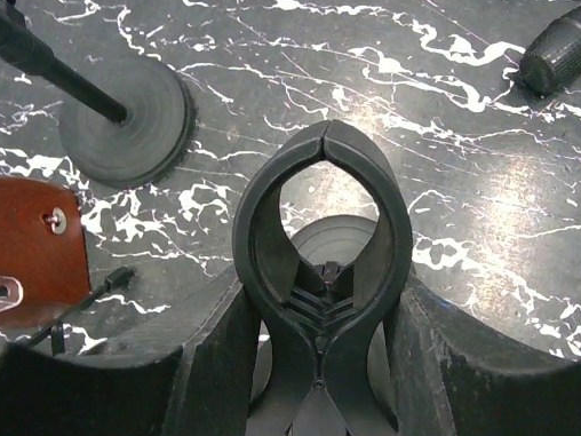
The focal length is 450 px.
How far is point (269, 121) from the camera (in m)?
0.374
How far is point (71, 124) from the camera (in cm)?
37.0
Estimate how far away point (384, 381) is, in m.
0.123
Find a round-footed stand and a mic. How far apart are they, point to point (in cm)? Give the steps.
Round-footed stand: at (132, 153), depth ≈ 36.0 cm
Mic: at (579, 37), depth ≈ 31.9 cm
Difference across the image ≈ 34.8 cm
Depth difference = 36.0 - 31.9 = 4.1 cm
Distance = √(difference across the image² + depth difference²) = √(34.8² + 4.1²) = 35.0 cm
